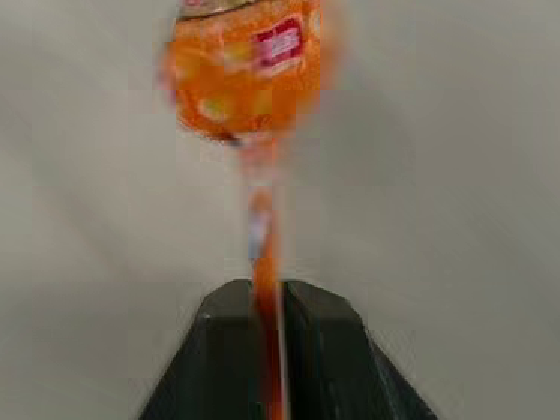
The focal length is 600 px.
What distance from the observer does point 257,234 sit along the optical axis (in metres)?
0.10

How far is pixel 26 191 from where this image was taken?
11.0 centimetres

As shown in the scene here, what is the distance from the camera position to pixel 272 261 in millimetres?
100

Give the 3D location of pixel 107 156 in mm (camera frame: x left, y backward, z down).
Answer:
(34, -117, -11)

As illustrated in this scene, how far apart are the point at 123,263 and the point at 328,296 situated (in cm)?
4.1

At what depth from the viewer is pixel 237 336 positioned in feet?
0.24

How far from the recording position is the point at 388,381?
0.07 m

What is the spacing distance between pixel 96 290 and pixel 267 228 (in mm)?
34

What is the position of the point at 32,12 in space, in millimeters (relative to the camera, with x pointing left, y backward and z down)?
(50, -118, -40)

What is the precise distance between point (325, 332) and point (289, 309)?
0.01 m

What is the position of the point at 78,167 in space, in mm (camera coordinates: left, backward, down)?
(40, -115, -8)

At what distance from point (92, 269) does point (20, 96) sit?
1.51 inches

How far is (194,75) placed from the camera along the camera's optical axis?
10.3 cm

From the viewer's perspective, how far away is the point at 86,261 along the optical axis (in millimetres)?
108

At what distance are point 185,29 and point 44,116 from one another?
3.5cm

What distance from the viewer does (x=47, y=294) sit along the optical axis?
103mm

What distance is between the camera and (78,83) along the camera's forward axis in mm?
118
